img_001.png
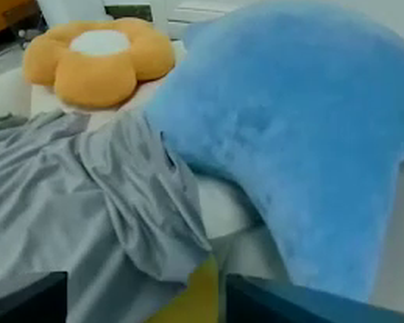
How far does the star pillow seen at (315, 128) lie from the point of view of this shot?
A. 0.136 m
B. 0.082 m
A. 0.136 m
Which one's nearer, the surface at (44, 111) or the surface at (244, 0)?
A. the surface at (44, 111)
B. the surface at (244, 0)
A. the surface at (44, 111)
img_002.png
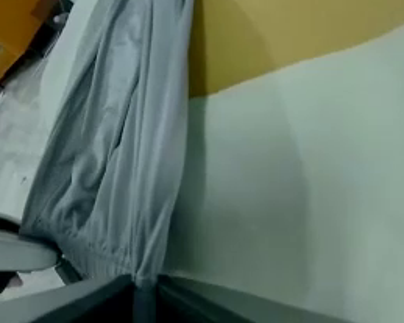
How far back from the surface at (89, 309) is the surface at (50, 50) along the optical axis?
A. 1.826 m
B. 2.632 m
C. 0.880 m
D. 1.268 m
D. 1.268 m
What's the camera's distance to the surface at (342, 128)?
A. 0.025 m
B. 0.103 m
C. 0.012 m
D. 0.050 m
B. 0.103 m
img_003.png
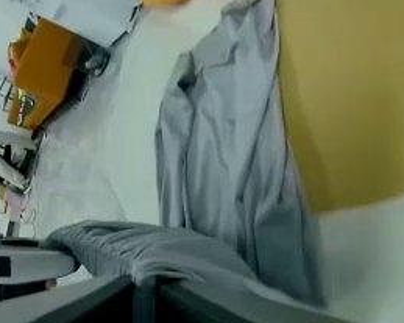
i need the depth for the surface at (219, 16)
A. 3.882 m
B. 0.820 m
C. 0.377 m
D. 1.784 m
C. 0.377 m
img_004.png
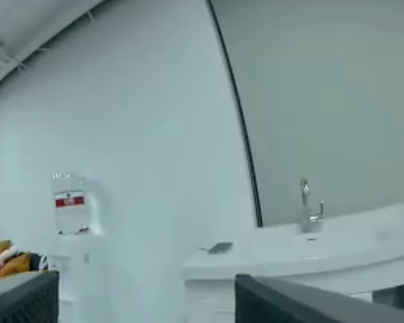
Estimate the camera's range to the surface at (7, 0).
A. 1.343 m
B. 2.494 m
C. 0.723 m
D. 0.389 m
A. 1.343 m
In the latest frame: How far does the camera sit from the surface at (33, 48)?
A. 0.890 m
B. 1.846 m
B. 1.846 m
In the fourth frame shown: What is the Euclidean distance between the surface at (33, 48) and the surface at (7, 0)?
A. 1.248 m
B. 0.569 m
B. 0.569 m
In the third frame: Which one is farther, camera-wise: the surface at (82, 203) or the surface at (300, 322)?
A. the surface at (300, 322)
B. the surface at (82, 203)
B. the surface at (82, 203)
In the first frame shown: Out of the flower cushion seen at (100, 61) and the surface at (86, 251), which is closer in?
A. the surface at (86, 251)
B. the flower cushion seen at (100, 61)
A. the surface at (86, 251)
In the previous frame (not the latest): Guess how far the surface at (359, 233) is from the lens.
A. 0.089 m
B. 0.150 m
B. 0.150 m
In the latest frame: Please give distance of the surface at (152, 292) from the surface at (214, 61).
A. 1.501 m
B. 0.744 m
A. 1.501 m
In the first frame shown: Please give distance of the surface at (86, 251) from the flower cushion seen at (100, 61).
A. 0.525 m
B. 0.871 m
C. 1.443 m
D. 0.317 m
D. 0.317 m
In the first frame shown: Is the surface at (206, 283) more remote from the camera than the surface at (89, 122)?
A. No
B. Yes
A. No
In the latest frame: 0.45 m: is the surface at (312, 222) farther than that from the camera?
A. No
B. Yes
B. Yes
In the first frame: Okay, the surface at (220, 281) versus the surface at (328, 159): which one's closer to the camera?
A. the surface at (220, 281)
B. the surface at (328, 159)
B. the surface at (328, 159)
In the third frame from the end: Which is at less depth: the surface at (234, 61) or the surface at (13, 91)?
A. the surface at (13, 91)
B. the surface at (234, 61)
B. the surface at (234, 61)
